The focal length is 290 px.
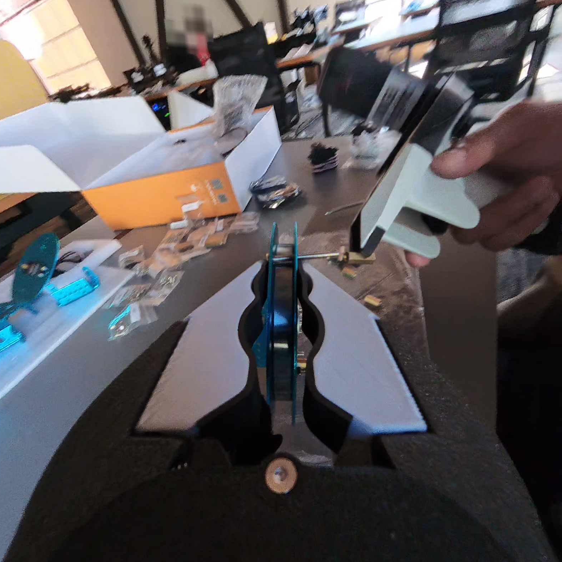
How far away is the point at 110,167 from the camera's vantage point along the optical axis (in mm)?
601

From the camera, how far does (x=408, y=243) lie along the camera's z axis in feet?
0.592

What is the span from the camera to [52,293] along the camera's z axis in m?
0.389

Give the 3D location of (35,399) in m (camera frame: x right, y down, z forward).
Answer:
(-0.251, 0.122, 0.294)

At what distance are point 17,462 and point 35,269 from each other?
28.3 cm

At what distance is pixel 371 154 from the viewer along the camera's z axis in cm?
52.2

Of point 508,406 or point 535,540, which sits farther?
point 508,406

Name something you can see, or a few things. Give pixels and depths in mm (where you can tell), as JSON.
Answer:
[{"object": "grey table", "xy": [55, 392], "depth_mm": 295}, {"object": "thin threaded rod", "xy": [313, 256]}, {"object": "blue double-disc wheel", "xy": [281, 321], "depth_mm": 123}, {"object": "open orange-and-white box", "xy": [166, 185], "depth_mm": 480}, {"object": "brass standoff", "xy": [353, 258]}]

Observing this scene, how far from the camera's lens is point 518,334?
417 millimetres

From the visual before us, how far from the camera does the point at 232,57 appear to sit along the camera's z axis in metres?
1.997

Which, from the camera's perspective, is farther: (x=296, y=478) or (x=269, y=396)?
(x=269, y=396)

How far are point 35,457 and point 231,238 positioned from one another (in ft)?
1.051

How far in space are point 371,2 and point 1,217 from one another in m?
5.943

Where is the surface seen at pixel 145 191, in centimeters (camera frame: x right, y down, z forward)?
(-23.0, -15.2, 49.6)

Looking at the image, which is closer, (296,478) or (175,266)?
(296,478)

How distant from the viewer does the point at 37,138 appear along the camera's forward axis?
28.82 inches

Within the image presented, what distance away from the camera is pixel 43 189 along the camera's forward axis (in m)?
0.545

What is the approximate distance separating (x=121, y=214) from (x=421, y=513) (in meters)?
0.611
